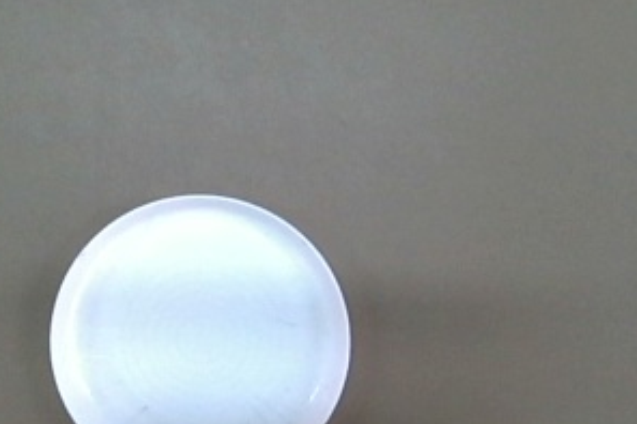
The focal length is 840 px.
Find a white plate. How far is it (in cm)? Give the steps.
Location: (199, 334)
Edges: (50, 342), (349, 342)
Span in pixels = 349 - 50 = 299 px
Actual span: about 18.6 cm
Distance from the camera = focal length * actual span / span in pixels = 840 * 18.6 / 299 = 52.3 cm
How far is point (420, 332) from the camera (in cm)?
53.5
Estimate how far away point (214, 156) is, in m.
0.52
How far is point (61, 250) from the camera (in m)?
0.52
